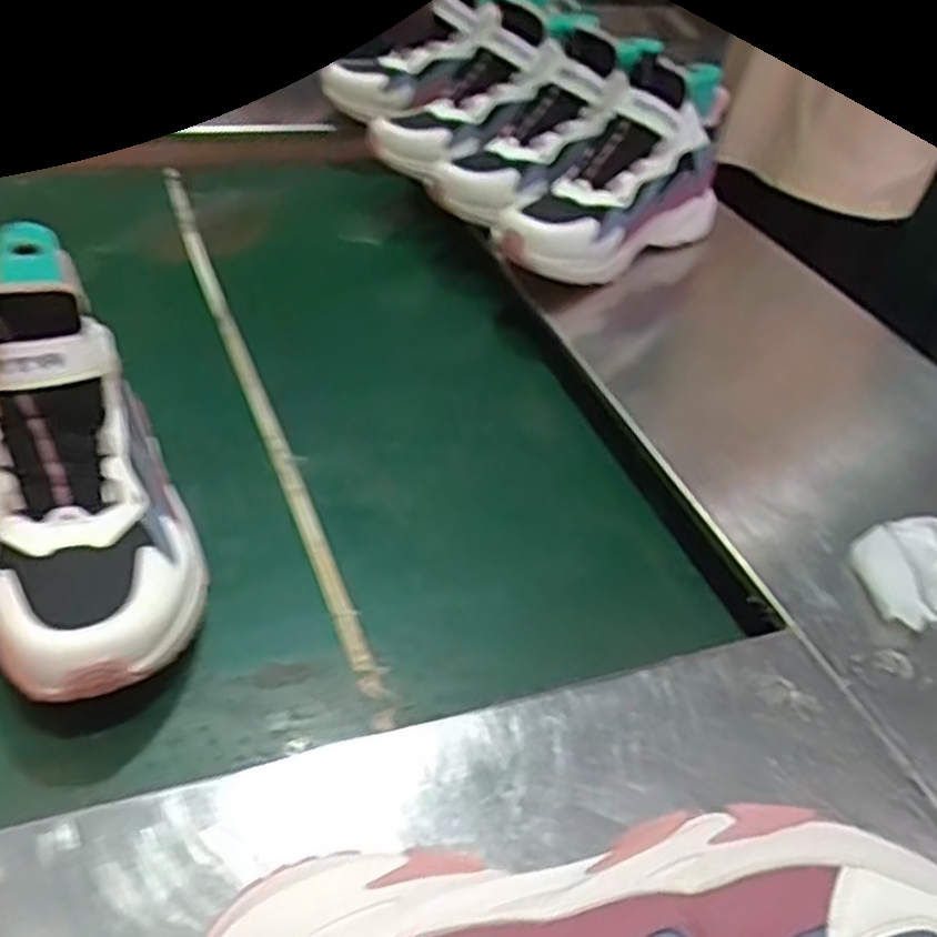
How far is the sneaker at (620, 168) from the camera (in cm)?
76.7
